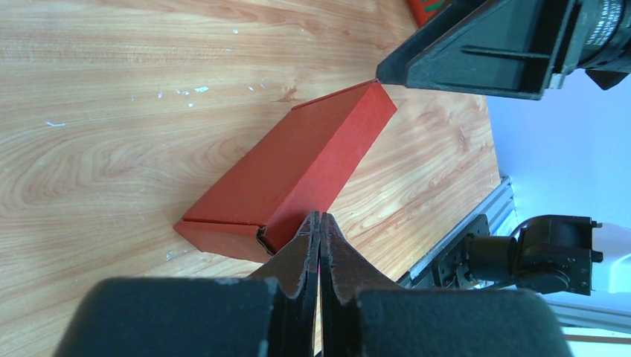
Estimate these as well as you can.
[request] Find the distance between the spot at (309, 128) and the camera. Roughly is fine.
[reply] 195 mm.
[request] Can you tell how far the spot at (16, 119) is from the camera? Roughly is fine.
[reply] Approximately 140 mm.
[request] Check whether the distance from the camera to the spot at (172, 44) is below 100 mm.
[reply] no
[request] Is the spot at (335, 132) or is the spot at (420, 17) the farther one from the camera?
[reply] The spot at (420, 17) sits farther back.
